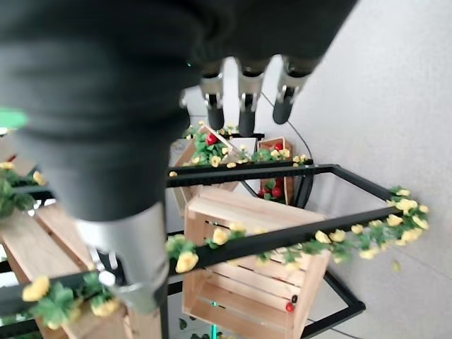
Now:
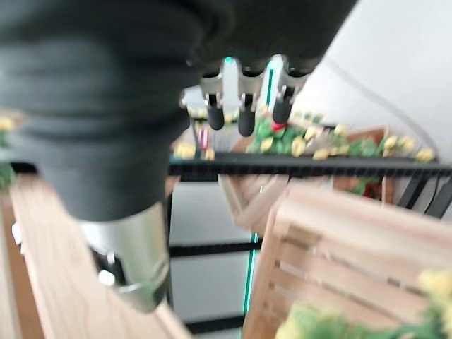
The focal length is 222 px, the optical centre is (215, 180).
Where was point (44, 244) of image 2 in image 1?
[69, 231]
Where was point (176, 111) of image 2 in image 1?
on the gripper
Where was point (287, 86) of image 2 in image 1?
on the gripper
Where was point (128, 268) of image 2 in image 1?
on the gripper
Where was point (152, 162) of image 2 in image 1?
on the gripper
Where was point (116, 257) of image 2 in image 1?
on the gripper
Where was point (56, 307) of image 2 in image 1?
[85, 250]
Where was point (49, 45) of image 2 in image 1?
on the gripper
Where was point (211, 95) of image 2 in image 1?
on the gripper
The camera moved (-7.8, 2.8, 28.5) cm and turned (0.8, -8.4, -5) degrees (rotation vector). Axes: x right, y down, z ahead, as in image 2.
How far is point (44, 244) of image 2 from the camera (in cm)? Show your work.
In image 1: (69, 231)
Lens distortion: small
Corrected for the turn = (69, 231) rotated by (-0.8, 8.4, 5) degrees = (108, 219)
Shift in x = 108 − 44 = 64 px
Pixels from centre = 108 − 215 = -107 px
Depth = (focal length × move right − pixels from centre × move ahead) / shift = (222 × (-7.8) − (-107) × 28.5) / 64 = (-1731.6 − (-3049.5)) / 64 = 1317.9 / 64 = 20.6 cm
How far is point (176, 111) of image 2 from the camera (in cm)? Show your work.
In image 1: it moves with the camera, so can't triangulate
Depth ≈ 6.4 cm
